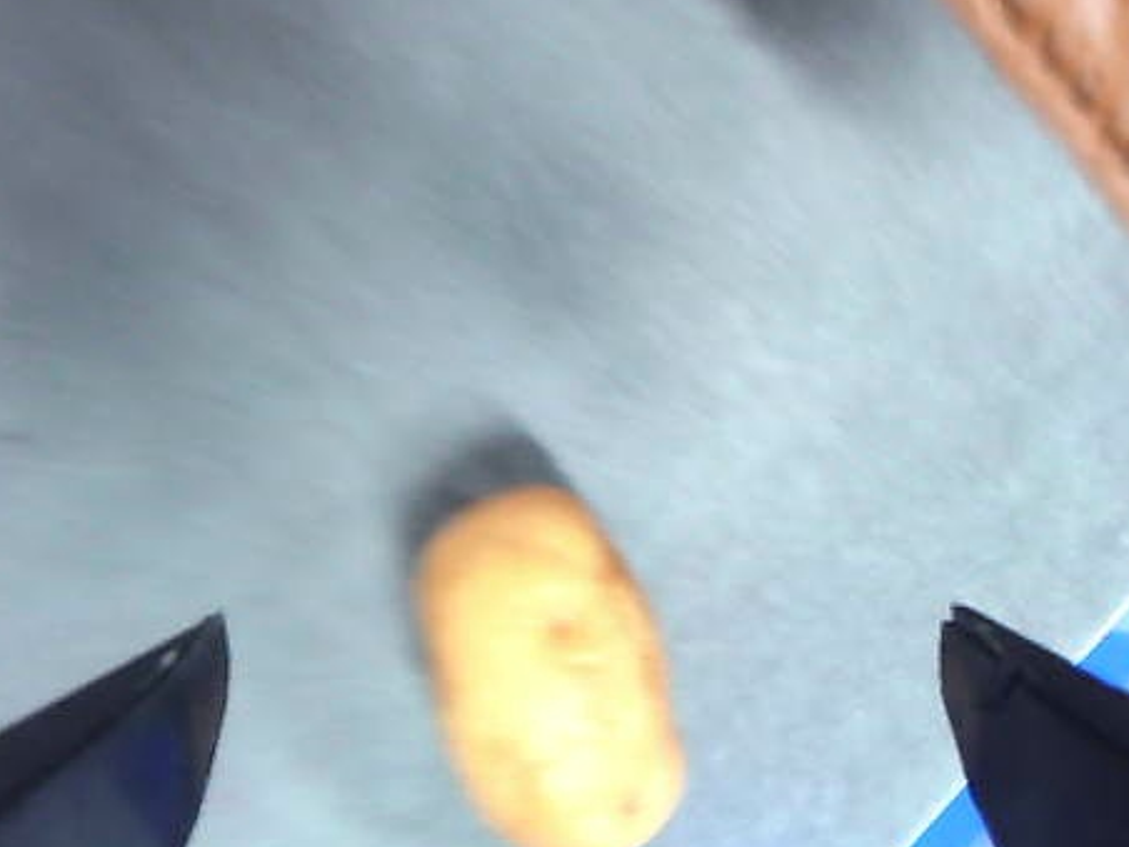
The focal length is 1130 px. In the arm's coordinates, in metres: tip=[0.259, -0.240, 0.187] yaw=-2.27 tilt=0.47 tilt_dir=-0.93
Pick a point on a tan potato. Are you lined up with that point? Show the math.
Tan potato: pixel (538, 625)
Spot straight below the gripper: (521, 592)
Offset right in the image ≈ 0.004 m
Offset up in the image ≈ -0.008 m
Image right, in the arm's axes = (cos(yaw), sin(yaw)) = (cos(-2.27), sin(-2.27)) = (-0.644, -0.765)
Image up, in the arm's axes = (-sin(yaw), cos(yaw)) = (0.765, -0.644)
Move = offset right × image right + offset up × image up = 0.004 × (-0.644, -0.765) + (-0.008) × (0.765, -0.644) = (-0.009, 0.002) m
Target = tip + move = (0.259, -0.240) + (-0.009, 0.002) = (0.250, -0.238) m
Length of the move = √((-0.009)² + 0.002²) = 0.009 m
Lined up (within 0.02 m)? 0.009 < 0.02, so yes
